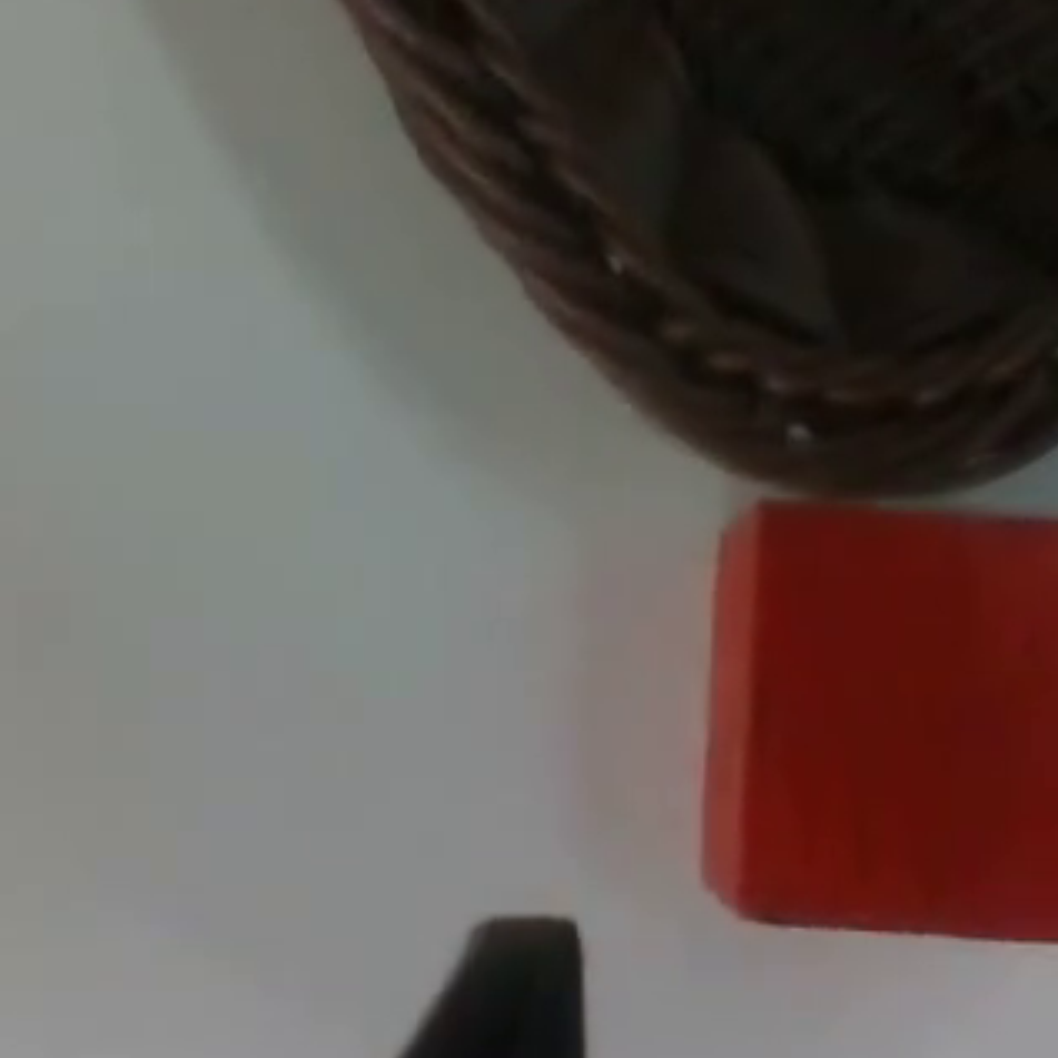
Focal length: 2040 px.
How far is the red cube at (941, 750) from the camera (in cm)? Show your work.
Physical size ≈ 4.6 cm
Edges: (931, 931), (956, 518)
Apparent size = √((956 − 931)² + (931 − 518)²) = 414 px
Distance = focal length × physical size ÷ apparent size = 2040 × 4.6 ÷ 414 = 22.7 cm
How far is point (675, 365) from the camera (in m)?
0.217
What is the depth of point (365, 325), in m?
0.279
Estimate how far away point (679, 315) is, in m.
0.217
